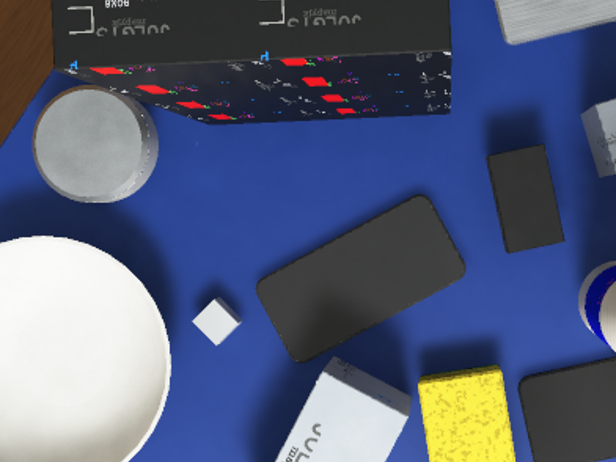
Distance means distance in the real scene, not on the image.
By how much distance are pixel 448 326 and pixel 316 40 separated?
36.9cm

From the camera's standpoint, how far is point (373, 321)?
809 millimetres

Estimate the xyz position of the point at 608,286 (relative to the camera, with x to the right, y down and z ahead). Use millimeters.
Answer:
(191, 36, 686)

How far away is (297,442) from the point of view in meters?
0.748

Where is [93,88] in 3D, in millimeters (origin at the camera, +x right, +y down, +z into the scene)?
(-153, -102, 806)

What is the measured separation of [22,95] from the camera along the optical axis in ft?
5.310

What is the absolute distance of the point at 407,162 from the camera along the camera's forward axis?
31.96 inches

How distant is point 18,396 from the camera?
2.780 feet

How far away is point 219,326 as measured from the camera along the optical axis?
0.812 metres

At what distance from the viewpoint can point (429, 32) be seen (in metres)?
0.485

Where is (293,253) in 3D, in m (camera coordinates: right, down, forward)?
(-0.011, 0.017, 0.824)

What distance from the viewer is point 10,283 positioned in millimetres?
834

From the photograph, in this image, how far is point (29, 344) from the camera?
0.846 m
